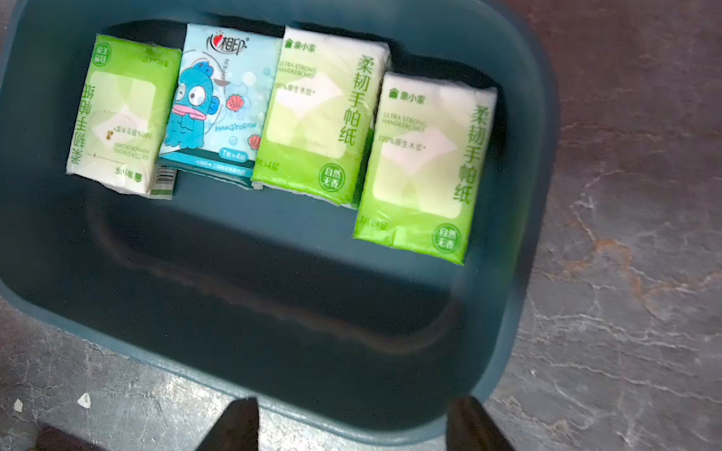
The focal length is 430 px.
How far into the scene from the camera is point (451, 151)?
0.622ft

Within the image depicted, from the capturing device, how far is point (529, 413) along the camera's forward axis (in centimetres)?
21.9

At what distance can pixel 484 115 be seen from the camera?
187 mm

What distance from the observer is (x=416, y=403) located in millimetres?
188

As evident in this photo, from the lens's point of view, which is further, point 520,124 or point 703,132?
point 703,132

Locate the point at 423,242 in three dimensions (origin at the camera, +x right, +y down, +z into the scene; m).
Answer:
(0.028, 0.006, 0.195)

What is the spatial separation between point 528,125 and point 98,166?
210 millimetres

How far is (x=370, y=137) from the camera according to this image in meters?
0.203

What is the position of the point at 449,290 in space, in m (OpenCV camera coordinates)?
(0.044, 0.029, 0.220)

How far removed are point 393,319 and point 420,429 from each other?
6.3 cm

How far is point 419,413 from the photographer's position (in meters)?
0.179

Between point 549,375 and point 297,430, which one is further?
point 297,430

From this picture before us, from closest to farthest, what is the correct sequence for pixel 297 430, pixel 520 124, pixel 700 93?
1. pixel 520 124
2. pixel 700 93
3. pixel 297 430

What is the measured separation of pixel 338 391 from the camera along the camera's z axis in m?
0.195

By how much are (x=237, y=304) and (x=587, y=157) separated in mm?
192

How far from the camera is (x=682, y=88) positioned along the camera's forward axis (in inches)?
7.92

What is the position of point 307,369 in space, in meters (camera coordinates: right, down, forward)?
(-0.025, 0.061, 0.204)

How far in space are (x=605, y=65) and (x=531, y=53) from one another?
0.266ft

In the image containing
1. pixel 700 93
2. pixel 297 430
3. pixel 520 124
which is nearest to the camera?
pixel 520 124

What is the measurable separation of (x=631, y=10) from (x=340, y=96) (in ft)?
0.480

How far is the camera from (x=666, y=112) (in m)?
0.203

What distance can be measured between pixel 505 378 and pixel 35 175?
25.6 centimetres

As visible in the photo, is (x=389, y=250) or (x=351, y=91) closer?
(x=351, y=91)
